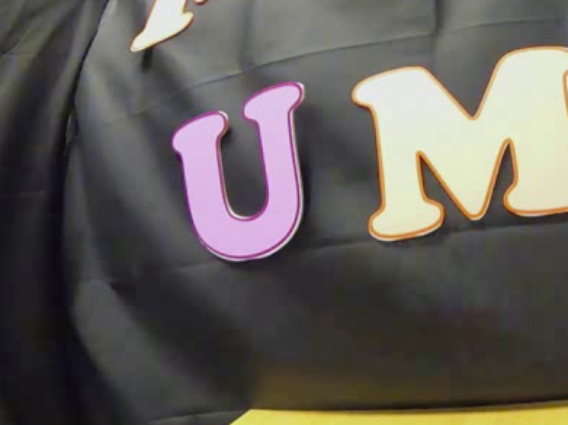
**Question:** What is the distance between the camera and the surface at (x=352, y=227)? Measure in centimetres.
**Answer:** 82.3 centimetres

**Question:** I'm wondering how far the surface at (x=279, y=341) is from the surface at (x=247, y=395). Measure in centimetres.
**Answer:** 17.6 centimetres

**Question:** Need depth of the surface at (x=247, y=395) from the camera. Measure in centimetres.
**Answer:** 95.1 centimetres

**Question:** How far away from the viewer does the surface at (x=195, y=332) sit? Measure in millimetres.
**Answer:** 1006 millimetres

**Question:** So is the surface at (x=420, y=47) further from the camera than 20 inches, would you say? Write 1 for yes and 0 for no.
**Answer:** 1

